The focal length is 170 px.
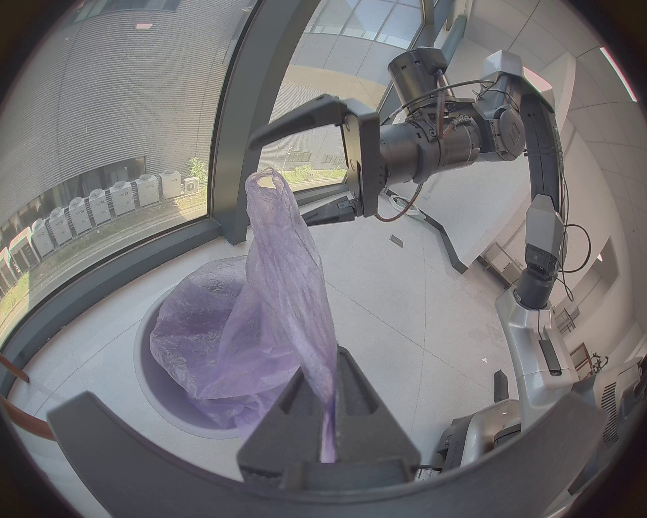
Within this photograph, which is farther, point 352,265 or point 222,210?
point 352,265

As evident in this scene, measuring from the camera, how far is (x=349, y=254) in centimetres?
89.6

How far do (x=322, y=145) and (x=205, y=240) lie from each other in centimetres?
92.7

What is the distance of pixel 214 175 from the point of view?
499 mm

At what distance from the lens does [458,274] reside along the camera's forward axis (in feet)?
4.698

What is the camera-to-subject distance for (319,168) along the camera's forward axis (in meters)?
1.179

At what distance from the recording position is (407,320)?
698 millimetres

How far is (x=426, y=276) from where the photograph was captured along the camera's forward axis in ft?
3.562

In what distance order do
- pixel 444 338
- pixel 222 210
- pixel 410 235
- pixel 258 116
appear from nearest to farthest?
pixel 258 116, pixel 222 210, pixel 444 338, pixel 410 235

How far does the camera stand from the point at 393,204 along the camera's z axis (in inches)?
85.52

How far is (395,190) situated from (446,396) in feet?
8.850

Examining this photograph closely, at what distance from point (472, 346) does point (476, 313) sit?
0.451 metres

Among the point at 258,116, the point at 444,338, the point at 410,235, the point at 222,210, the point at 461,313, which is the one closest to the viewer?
the point at 258,116

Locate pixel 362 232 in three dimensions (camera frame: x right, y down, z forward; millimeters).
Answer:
(261, -179, 1149)

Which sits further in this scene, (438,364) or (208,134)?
(438,364)

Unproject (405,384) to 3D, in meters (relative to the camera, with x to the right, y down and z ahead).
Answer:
(0.271, 0.412, 0.471)

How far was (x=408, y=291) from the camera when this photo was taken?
86.4cm

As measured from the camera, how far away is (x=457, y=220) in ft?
6.676

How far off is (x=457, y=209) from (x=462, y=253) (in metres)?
1.108

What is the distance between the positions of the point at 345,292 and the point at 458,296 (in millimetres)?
1020

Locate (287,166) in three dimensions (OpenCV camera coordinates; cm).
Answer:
(-20.2, -52.0, 90.3)

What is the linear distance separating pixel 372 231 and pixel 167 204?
1.164 metres

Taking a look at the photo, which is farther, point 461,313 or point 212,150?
point 461,313
